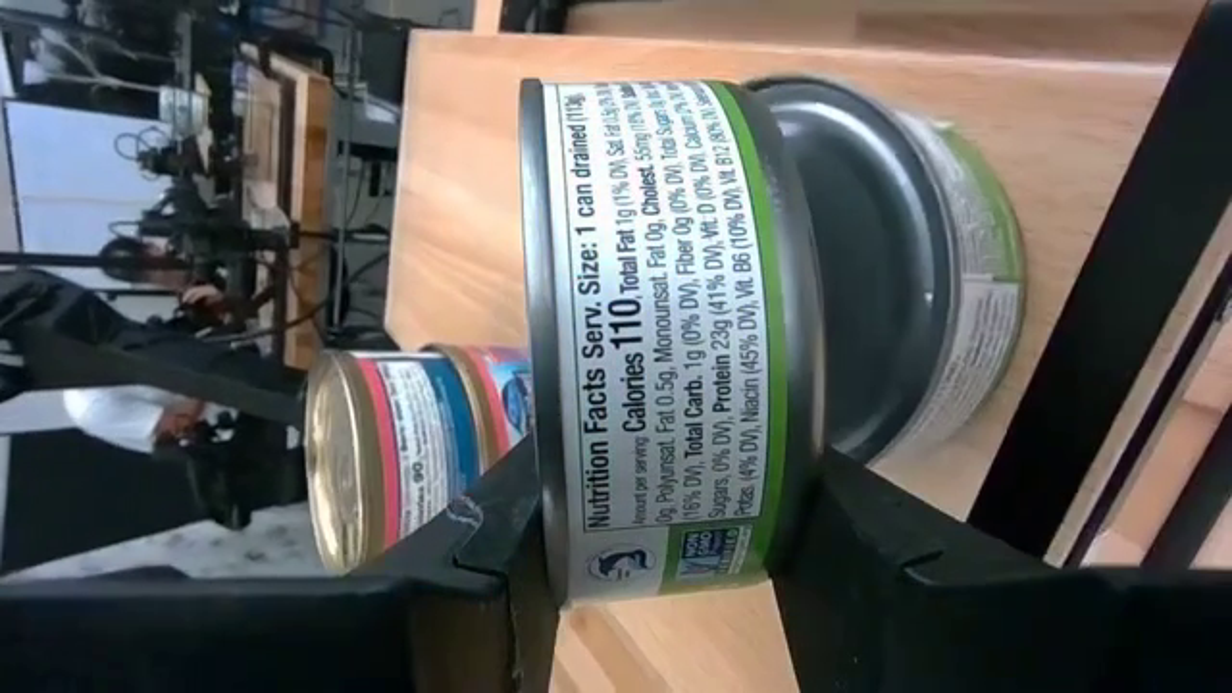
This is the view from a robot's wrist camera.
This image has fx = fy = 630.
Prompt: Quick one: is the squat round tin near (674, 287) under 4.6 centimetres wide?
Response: Yep.

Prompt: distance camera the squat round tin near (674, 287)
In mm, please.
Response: The squat round tin near (674, 287) lies at roughly 73 millimetres from the camera.

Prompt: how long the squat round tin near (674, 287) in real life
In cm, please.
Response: In the real world, the longest dimension of the squat round tin near (674, 287) is about 6.9 centimetres.

